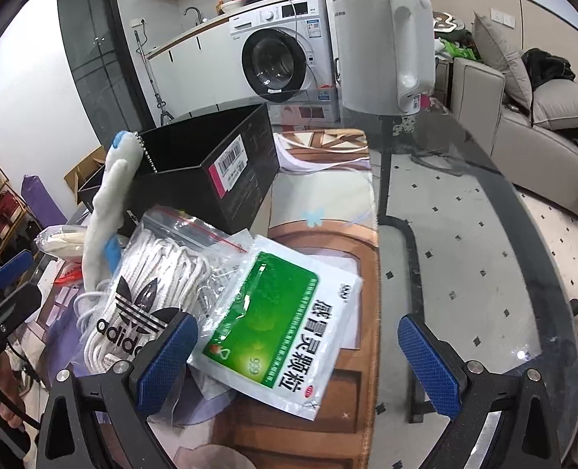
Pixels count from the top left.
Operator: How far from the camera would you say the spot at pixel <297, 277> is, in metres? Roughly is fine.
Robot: 0.14 metres
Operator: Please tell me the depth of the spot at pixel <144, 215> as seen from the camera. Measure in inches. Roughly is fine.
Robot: 6 inches
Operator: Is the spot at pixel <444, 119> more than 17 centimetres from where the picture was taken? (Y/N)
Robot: Y
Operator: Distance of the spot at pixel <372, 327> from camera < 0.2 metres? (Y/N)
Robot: Y
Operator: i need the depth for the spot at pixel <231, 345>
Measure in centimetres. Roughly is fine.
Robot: 11 centimetres
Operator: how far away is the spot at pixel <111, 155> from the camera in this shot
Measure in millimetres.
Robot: 118 millimetres
